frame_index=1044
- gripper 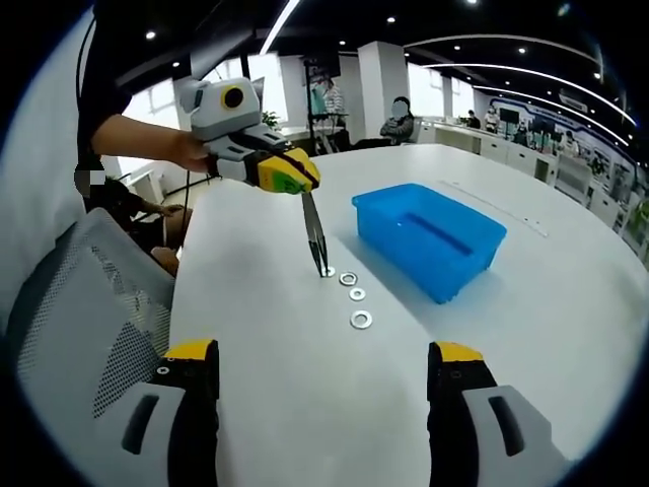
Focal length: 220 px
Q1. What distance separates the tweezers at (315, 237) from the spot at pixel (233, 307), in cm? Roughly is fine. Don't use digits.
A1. eleven centimetres

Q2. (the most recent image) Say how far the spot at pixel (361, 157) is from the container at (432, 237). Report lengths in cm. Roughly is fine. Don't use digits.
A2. fifty-one centimetres

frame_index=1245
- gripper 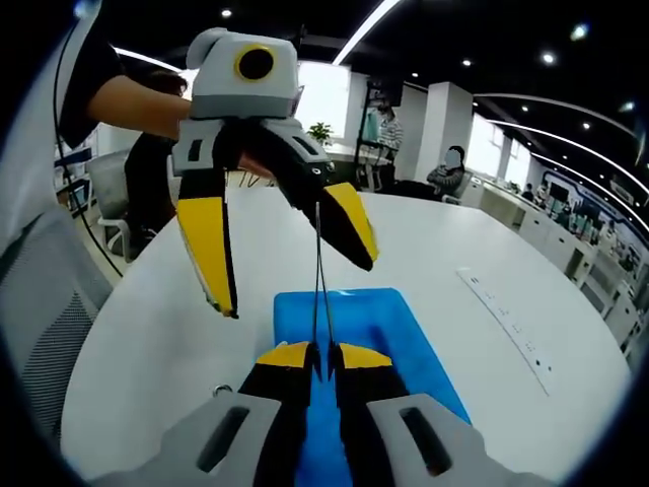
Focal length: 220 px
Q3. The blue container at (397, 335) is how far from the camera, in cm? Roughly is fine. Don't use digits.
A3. nineteen centimetres

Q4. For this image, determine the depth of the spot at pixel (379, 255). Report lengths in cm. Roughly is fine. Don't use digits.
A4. thirty-six centimetres

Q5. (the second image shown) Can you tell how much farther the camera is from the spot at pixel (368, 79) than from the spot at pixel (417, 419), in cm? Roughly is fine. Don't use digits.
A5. one hundred forty centimetres

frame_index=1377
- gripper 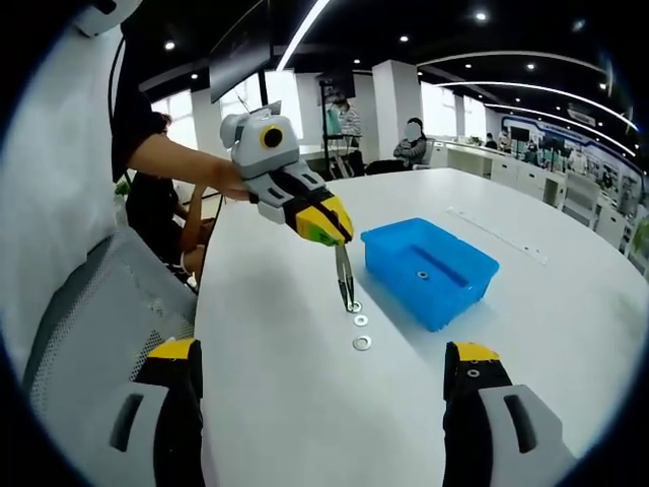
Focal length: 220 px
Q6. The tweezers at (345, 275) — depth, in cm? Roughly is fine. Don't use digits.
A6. twenty-one centimetres

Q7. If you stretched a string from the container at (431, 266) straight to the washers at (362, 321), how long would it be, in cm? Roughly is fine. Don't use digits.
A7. fifteen centimetres

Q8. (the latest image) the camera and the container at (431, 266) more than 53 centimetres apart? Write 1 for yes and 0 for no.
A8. 0

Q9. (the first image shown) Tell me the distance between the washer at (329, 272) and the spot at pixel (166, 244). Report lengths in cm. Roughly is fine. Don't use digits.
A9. eighty-three centimetres

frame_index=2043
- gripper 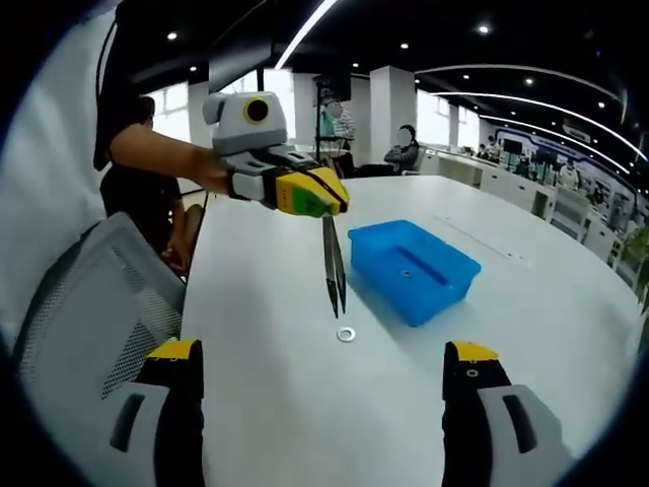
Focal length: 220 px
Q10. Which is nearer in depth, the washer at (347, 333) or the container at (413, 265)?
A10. the washer

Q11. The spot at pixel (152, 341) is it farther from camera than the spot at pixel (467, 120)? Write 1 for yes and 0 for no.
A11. 0

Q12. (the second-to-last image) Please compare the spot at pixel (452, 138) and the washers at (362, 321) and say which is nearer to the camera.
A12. the washers at (362, 321)

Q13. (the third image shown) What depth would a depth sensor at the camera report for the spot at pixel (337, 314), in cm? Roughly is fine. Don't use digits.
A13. twenty-four centimetres

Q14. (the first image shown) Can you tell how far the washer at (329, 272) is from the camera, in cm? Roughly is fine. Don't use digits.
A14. twenty-three centimetres

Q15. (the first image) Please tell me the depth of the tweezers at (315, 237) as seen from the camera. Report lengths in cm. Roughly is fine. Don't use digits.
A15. twenty centimetres

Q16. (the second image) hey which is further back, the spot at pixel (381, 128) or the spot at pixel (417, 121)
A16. the spot at pixel (417, 121)

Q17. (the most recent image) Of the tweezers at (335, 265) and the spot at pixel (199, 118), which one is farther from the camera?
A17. the spot at pixel (199, 118)

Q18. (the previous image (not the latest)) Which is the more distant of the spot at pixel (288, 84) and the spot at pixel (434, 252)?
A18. the spot at pixel (288, 84)

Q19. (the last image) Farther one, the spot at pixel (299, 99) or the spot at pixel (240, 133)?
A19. the spot at pixel (299, 99)

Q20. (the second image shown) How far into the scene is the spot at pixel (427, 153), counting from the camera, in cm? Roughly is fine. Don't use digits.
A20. three hundred fifty-seven centimetres

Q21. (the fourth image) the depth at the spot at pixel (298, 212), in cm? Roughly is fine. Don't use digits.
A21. fifteen centimetres

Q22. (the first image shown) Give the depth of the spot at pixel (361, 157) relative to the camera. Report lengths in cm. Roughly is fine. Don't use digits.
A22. sixty-eight centimetres

